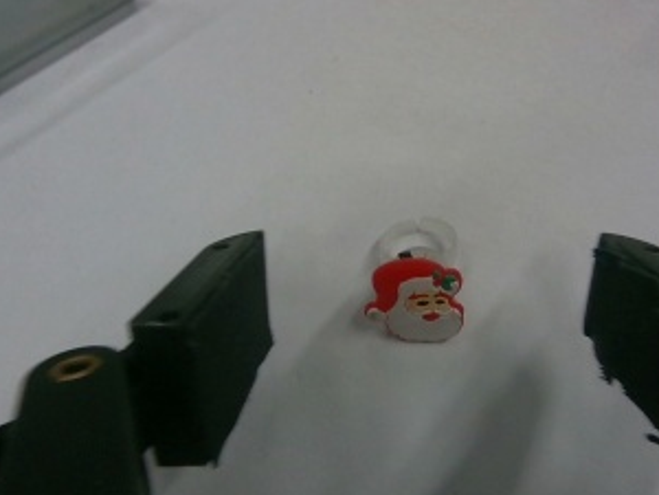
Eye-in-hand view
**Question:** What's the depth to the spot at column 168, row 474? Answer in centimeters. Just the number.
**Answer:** 10.5

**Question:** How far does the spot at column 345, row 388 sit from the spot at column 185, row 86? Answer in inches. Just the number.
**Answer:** 4.4

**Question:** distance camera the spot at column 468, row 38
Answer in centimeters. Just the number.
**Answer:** 16.6

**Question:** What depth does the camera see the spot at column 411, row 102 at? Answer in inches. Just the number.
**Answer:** 6.0

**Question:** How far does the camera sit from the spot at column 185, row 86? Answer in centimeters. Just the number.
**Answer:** 16.2

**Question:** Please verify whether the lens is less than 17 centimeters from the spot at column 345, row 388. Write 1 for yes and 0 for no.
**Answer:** 1

